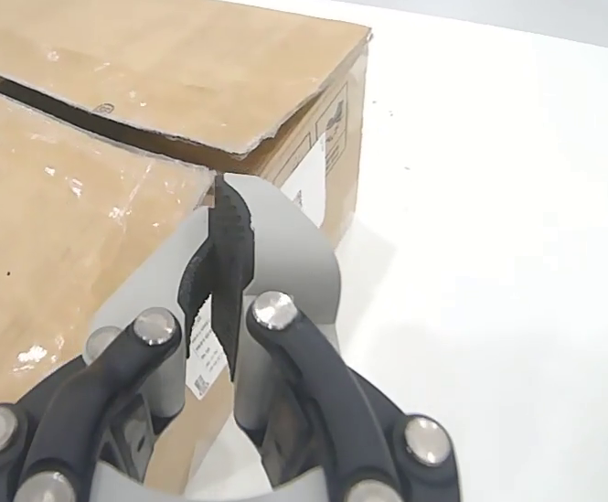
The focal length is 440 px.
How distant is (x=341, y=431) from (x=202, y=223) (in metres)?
0.065

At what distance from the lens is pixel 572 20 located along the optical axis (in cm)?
139.7

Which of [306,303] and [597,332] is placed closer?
[306,303]

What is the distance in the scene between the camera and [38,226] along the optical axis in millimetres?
160

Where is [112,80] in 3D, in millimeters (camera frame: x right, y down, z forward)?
(-94, -84, 197)

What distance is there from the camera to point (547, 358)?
0.295 metres

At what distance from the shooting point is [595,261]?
32.6 cm

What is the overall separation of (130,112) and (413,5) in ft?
5.133

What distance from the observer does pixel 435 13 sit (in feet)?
4.766

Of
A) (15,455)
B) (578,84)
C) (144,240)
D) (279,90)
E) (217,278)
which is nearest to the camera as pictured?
(15,455)

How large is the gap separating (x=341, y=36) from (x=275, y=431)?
0.188 metres

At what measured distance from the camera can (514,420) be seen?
0.912 feet

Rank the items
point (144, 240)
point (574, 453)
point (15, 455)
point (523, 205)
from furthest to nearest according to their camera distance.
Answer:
point (523, 205) → point (574, 453) → point (144, 240) → point (15, 455)

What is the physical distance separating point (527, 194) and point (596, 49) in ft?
0.647

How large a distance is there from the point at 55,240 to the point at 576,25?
168.6 centimetres

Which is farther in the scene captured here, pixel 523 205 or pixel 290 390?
pixel 523 205

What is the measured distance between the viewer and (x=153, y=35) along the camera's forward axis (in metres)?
0.219

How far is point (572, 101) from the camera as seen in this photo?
0.399 meters

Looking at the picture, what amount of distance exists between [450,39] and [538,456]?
37.2 centimetres

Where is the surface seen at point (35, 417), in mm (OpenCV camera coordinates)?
(-45, 28, 68)

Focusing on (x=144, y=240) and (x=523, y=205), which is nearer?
(x=144, y=240)

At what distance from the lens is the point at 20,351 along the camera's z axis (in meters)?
0.138

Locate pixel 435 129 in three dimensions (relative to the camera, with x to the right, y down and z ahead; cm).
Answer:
(11.0, -10.4, 39.1)
